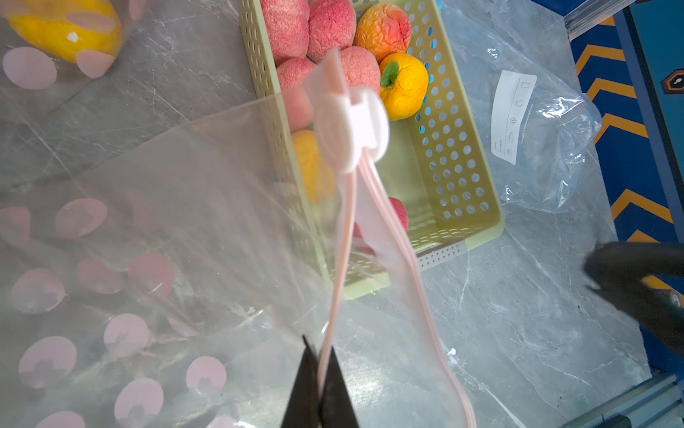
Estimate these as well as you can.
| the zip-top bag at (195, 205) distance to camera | 23.2 cm |
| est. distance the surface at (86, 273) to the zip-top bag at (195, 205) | 9.1 cm |
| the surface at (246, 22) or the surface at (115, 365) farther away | the surface at (246, 22) |
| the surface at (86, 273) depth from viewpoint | 19.0 cm |
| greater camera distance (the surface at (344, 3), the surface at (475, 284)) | the surface at (475, 284) |
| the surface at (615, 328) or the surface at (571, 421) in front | the surface at (571, 421) |
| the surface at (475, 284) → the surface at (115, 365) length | 39.6 cm |
